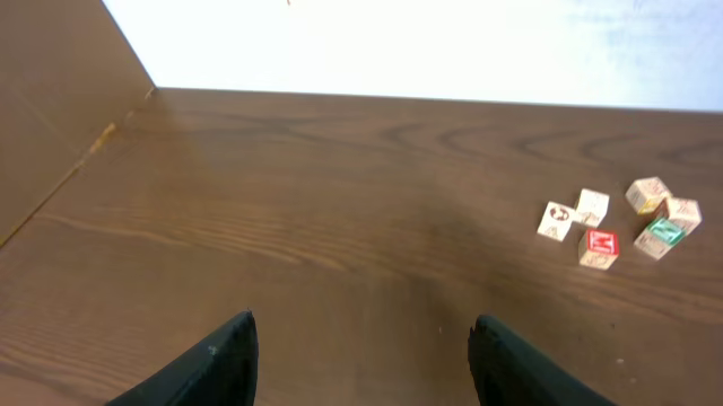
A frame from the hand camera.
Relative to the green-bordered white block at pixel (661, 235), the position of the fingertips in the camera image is lower.
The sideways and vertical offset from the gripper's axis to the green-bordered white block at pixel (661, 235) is 32.6 centimetres right and 13.5 centimetres down.
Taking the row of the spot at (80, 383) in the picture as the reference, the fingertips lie above it.
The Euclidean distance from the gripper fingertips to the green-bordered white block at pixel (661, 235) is 44.6 centimetres.
